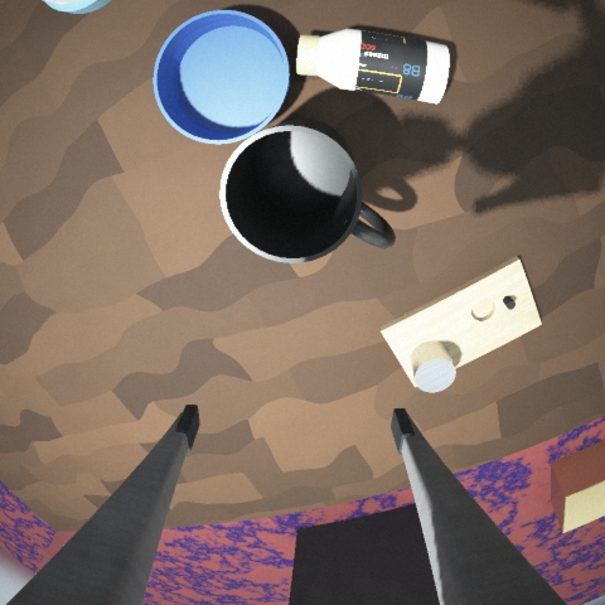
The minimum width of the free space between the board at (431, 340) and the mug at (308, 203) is 97 millimetres.
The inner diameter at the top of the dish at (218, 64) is 92 millimetres.
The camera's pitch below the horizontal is 62°.
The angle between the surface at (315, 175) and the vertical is 90°.
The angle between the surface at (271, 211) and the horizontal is 90°.
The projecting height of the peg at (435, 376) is 29 millimetres.
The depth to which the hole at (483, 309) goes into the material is 6 millimetres.
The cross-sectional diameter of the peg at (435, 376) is 38 millimetres.
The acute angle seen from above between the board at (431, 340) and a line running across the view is 33°.
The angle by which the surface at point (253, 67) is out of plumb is 90°.
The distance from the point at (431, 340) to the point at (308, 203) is 168 millimetres.
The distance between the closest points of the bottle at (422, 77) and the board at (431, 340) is 153 millimetres.
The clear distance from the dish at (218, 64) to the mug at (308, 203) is 3 millimetres.
